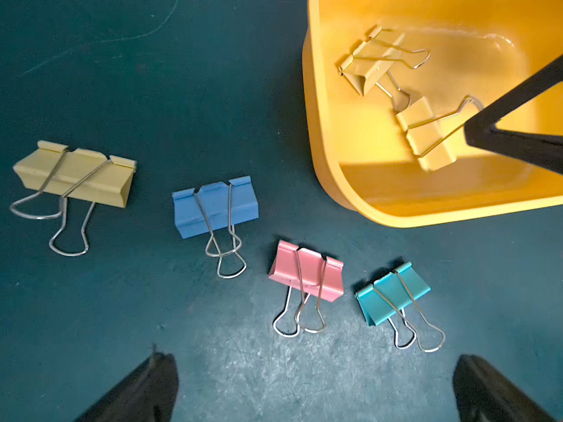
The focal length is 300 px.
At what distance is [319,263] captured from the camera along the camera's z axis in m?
0.213

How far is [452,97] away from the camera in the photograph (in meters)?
0.238

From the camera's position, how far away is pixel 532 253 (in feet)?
0.829

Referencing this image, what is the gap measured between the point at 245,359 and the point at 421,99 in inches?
8.96

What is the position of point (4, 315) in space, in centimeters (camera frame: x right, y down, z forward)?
(-15.6, 5.6, 19.0)

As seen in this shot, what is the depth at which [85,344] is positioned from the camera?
196mm

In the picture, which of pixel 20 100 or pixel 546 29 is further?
pixel 546 29

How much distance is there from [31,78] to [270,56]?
0.479 feet

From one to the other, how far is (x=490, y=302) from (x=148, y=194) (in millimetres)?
287

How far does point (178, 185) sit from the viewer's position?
0.678ft

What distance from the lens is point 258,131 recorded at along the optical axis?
0.215m

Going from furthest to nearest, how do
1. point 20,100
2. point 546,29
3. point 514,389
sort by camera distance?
point 546,29 → point 20,100 → point 514,389

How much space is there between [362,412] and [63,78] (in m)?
0.295

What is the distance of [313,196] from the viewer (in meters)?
0.221

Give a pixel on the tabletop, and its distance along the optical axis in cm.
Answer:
[34, 39], 19.5 cm

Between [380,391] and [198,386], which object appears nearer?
[198,386]

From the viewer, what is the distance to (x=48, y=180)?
0.171 m

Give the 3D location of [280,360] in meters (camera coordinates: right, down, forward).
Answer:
(0.001, 0.100, 0.215)
